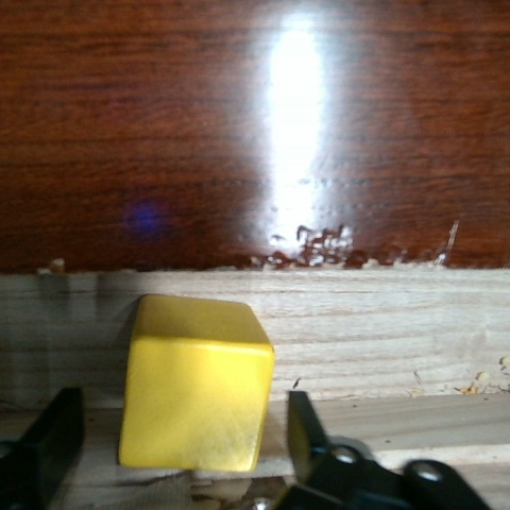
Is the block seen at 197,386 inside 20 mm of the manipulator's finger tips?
Nope.
